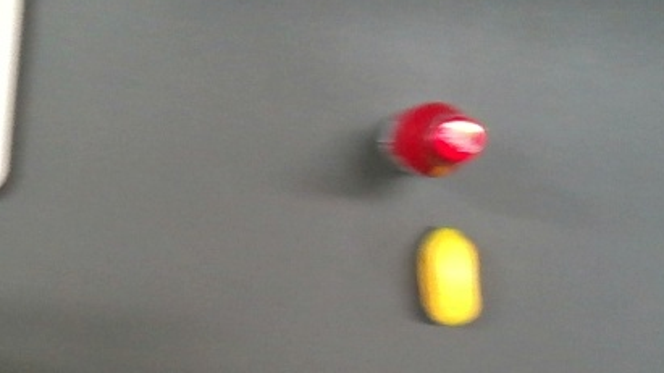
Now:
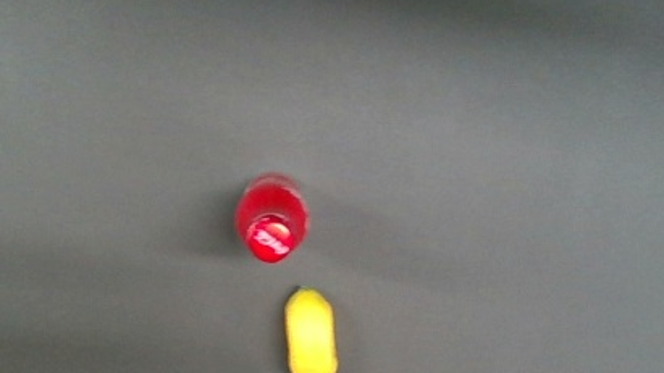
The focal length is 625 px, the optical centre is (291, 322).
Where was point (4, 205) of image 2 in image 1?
[144, 150]
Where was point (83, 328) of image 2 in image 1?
[216, 274]
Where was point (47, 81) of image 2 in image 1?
[191, 24]
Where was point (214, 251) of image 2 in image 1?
[349, 191]
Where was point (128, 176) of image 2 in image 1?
[267, 117]
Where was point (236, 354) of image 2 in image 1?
[369, 298]
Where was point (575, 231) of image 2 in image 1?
out of view
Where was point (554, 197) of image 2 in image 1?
out of view
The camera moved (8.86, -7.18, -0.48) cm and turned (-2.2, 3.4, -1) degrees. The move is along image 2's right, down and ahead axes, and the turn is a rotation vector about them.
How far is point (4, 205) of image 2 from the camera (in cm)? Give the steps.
Match in image 1: (144, 150)
Lens distortion: small
Corrected for the turn = (144, 150) rotated by (2.2, -3.4, 1) degrees = (106, 118)
Disparity in x = 106 - 4 = 102 px
Pixels from centre = 106 - 291 = -185 px
Depth = (focal length * move right - pixels from centre * move ahead) / disparity = (625 * 8.86 - (-185) * (-0.48)) / 102 = (5537.5 - 88.8) / 102 = 5448.7 / 102 = 53.4 cm
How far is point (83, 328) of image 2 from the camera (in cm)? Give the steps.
Match in image 1: (216, 274)
Lens distortion: small
Corrected for the turn = (216, 274) rotated by (2.2, -3.4, 1) degrees = (179, 248)
Disparity in x = 179 - 83 = 96 px
Pixels from centre = 179 - 291 = -112 px
Depth = (focal length * move right - pixels from centre * move ahead) / disparity = (625 * 8.86 - (-112) * (-0.48)) / 96 = (5537.5 - 53.76) / 96 = 5483.74 / 96 = 57.1 cm
